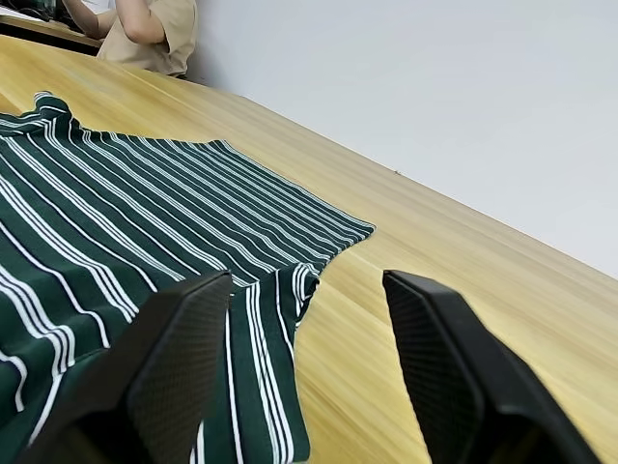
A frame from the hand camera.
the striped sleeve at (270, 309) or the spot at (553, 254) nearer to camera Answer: The striped sleeve at (270, 309).
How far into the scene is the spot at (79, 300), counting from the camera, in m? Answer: 0.157 metres.
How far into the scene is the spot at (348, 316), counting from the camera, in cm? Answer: 23.6 centimetres.
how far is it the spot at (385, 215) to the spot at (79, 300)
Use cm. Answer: 42.0 centimetres.
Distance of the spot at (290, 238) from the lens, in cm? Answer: 31.4 centimetres.
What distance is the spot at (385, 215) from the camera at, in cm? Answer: 48.4 centimetres.
